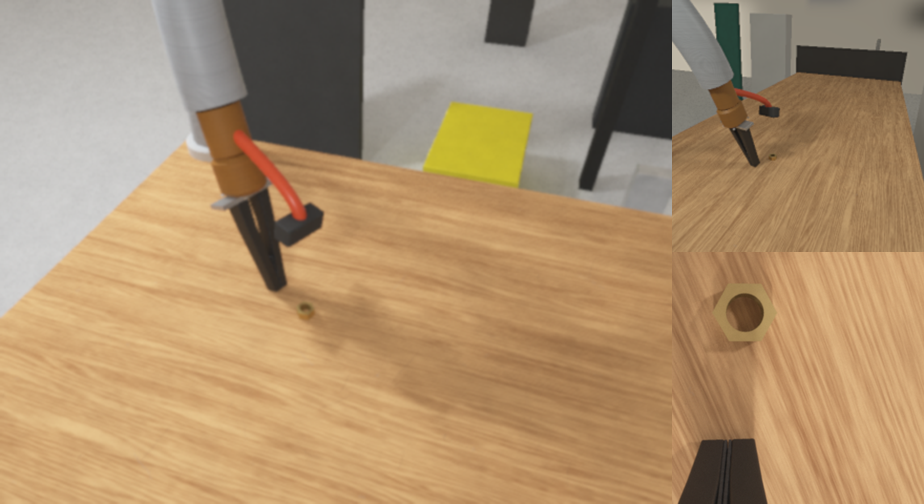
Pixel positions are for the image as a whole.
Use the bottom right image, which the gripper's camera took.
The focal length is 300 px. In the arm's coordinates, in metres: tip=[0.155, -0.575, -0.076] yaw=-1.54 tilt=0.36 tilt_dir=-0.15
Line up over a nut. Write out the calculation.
Nut: at (756, 296)
Going straight down, the gripper lands at: (729, 452)
Offset right in the picture ≈ 0.011 m
Offset up in the picture ≈ 0.059 m
Picture right, in the arm's axes = (cos(yaw), sin(yaw)) = (cos(-1.54), sin(-1.54)) = (0.031, -1.000)
Picture up, in the arm's axes = (-sin(yaw), cos(yaw)) = (1.000, 0.031)
Move = offset right × picture right + offset up × picture up = 0.011 × (0.031, -1.000) + 0.059 × (1.000, 0.031) = (0.059, -0.009) m
New position = tip + move = (0.155, -0.575) + (0.059, -0.009) = (0.214, -0.584) m
Distance to move = √(0.059² + (-0.009)²) = 0.060 m
Already lined up (within 0.02 m)? 0.060 ≥ 0.02, so no
